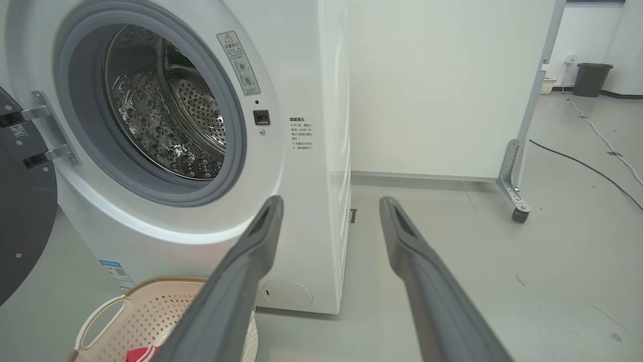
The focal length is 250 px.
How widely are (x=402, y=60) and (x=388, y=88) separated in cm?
9.0

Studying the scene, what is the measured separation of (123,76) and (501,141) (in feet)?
3.561

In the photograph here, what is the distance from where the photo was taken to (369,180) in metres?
1.128

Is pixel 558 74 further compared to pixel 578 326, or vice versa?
pixel 558 74

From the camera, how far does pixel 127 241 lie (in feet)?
1.639

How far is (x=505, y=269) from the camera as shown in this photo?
0.635m

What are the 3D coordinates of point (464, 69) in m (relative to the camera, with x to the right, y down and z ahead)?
(0.440, -0.406, 0.743)

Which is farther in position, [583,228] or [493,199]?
[493,199]

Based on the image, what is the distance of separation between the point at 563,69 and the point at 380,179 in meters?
2.930

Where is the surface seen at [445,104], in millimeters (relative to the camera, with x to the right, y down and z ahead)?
(409, -318, 803)

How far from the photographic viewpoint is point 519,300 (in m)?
0.555

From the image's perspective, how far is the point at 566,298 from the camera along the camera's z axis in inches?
21.43

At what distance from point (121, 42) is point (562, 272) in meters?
1.111

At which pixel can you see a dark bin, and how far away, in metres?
(593,78), 2.214 metres

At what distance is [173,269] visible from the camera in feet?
1.727

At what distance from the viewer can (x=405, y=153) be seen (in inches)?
35.96

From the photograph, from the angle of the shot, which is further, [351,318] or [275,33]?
[351,318]

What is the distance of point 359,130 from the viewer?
0.907 metres
